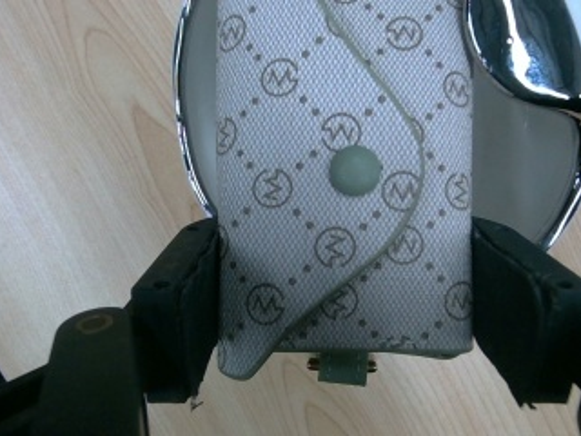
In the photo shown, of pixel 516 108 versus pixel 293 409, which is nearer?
pixel 516 108

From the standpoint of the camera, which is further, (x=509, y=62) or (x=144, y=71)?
(x=144, y=71)

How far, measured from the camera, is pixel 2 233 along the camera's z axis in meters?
0.207

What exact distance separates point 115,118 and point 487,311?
191 mm

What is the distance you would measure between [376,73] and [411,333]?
0.179ft

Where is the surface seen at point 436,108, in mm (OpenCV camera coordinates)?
(30, -23, 81)

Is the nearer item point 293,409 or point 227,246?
point 227,246

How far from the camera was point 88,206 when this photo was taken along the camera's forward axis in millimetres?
207

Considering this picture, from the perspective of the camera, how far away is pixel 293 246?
0.269ft

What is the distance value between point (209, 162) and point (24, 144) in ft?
0.426

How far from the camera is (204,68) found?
120mm

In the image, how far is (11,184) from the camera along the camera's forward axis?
0.673 feet

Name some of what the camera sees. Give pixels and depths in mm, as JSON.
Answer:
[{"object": "monogrammed key pouch", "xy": [344, 182], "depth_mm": 79}]

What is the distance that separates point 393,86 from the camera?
80 millimetres

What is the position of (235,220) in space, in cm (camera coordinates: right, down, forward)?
(-1.2, 0.1, 8.4)

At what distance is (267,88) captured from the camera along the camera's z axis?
3.16 inches

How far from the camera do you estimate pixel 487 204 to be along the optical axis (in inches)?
3.72

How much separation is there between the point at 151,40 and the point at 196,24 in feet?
0.323
